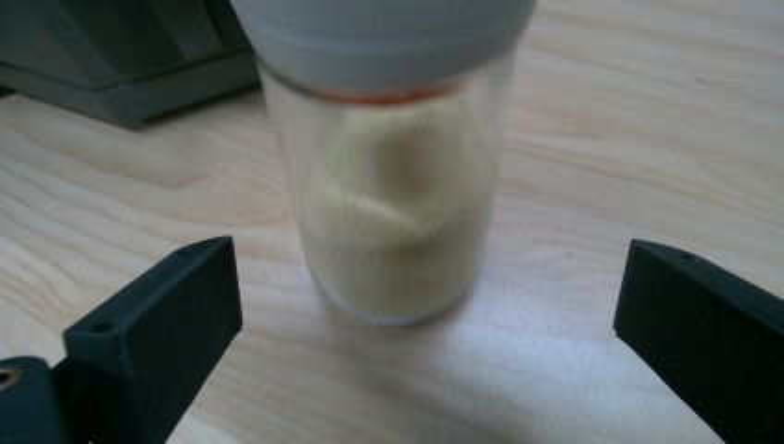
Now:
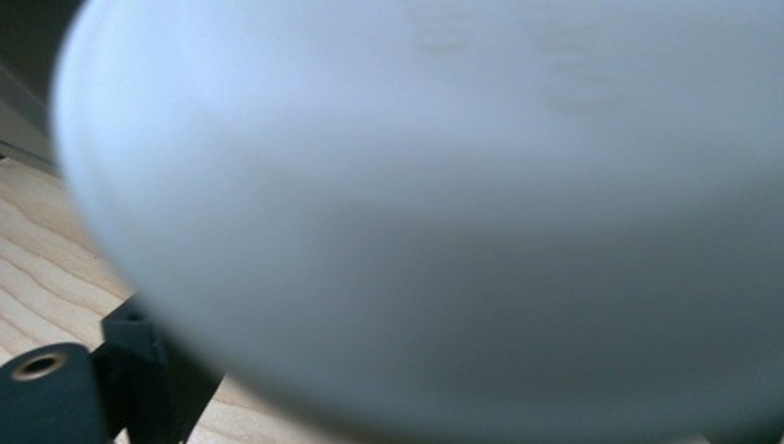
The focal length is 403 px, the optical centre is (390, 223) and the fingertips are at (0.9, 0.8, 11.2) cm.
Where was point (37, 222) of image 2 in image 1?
[44, 146]
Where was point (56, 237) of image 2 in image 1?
[62, 157]
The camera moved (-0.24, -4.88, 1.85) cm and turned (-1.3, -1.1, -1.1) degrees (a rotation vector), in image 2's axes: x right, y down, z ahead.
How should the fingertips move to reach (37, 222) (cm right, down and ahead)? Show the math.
Same point in image 1: (44, 146)
Lens distortion: small
With the camera's turn undone = (44, 146) rotated by (1.3, 1.1, 1.1) degrees = (57, 131)
Parallax in y = 131 - 222 = -91 px
Pixels from centre = 131 - 223 = -92 px
Depth = (focal length * move down - pixels from centre * move ahead) / parallax = (403 * (-4.88) - (-92) * 1.85) / (-91) = (-1966.64 - (-170.2)) / (-91) = -1796.44 / (-91) = 19.7 cm
Right of the camera: about -17.4 cm
Down from the camera: about 0.0 cm
Offset = (right, down, depth) - fingertips = (-17.4, 0.0, 19.7) - (0.9, 0.8, 11.2) = (-18.3, -0.8, 8.5) cm
Is that point where the fingertips would close? no
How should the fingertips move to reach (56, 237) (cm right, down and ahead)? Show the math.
Same point in image 1: (62, 157)
Lens distortion: small
With the camera's turn undone = (62, 157) rotated by (1.3, 1.1, 1.1) degrees = (75, 143)
Parallax in y = 143 - 237 = -94 px
Pixels from centre = 143 - 223 = -80 px
Depth = (focal length * move down - pixels from centre * move ahead) / parallax = (403 * (-4.88) - (-80) * 1.85) / (-94) = (-1966.64 - (-148)) / (-94) = -1818.64 / (-94) = 19.3 cm
Right of the camera: about -16.2 cm
Down from the camera: about 0.7 cm
Offset = (right, down, depth) - fingertips = (-16.2, 0.7, 19.3) - (0.9, 0.8, 11.2) = (-17.1, -0.1, 8.1) cm
Is that point where the fingertips would close? no
